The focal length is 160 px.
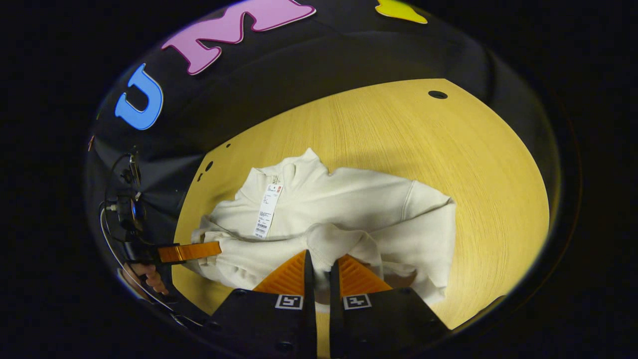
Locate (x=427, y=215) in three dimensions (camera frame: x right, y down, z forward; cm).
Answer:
(12.2, 4.2, 15.0)

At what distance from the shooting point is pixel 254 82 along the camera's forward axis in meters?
0.356

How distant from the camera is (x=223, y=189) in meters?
0.395

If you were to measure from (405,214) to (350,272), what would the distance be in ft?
0.381

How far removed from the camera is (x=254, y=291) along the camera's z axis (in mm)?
64

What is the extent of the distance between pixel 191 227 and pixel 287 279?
0.490 metres

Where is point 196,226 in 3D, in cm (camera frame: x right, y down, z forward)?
(-37.4, 14.8, 36.3)

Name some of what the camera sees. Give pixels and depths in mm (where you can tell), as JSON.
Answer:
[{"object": "garment", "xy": [349, 199], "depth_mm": 227}, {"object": "table", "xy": [473, 164]}]

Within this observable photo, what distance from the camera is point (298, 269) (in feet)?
0.343

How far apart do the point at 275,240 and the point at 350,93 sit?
0.492 meters

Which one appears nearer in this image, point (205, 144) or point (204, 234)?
point (204, 234)

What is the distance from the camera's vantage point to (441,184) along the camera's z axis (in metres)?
0.184

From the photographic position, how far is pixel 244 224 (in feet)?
0.937

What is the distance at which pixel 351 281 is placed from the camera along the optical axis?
3.43 inches

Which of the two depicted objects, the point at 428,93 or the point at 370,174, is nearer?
the point at 370,174

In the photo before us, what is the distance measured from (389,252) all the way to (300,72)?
50.7 centimetres

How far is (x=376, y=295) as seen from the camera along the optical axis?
0.201 feet

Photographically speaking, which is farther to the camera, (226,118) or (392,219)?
(226,118)
